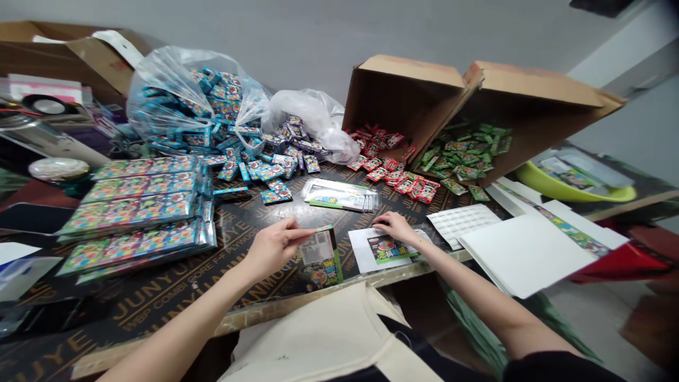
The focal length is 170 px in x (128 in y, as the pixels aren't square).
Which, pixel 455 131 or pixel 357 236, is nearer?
pixel 357 236

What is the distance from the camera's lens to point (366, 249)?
0.444 metres

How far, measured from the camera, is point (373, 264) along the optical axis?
419 millimetres

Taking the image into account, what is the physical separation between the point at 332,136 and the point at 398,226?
1.539 feet

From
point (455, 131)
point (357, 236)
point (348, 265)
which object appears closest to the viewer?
point (348, 265)

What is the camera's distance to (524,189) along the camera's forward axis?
0.660m

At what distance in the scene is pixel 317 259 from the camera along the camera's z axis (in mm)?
327

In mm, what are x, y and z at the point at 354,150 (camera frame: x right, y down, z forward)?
(40, -192, 615)

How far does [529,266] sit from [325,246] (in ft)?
1.694

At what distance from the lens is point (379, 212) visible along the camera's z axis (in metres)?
0.535

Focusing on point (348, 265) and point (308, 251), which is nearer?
point (308, 251)

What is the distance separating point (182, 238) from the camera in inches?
13.50

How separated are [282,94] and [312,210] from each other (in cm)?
51.1

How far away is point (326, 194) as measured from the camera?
54.3 cm

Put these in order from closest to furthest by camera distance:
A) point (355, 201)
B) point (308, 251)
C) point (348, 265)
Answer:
point (308, 251) < point (348, 265) < point (355, 201)

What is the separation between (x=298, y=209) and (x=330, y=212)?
3.82 inches

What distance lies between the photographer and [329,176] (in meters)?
0.625

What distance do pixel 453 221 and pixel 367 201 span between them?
0.930ft

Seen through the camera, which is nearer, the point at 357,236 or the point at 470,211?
the point at 357,236

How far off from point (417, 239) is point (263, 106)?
2.258 ft

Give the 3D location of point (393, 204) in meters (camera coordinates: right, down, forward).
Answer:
(0.172, 0.068, 0.568)

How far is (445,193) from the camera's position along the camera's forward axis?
642 millimetres

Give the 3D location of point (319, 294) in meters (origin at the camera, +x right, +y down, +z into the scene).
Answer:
(-0.049, 0.283, 0.340)
